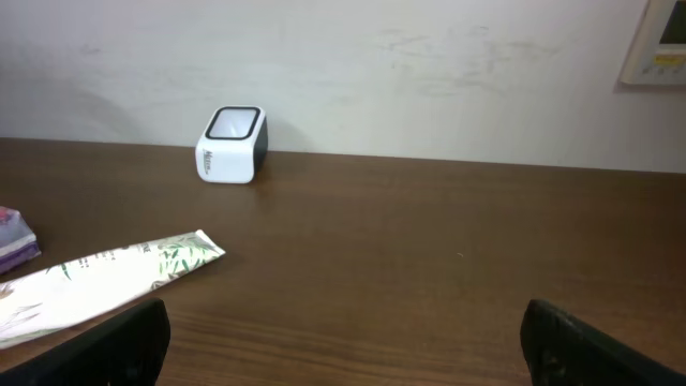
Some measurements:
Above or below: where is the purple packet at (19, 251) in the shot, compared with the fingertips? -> above
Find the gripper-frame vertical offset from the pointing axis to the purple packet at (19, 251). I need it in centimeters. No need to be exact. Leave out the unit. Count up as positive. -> -14
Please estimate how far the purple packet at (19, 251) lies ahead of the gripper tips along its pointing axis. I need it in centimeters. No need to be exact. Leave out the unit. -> 23
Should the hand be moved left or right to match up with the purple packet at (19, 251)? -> left
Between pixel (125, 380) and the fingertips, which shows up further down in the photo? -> pixel (125, 380)
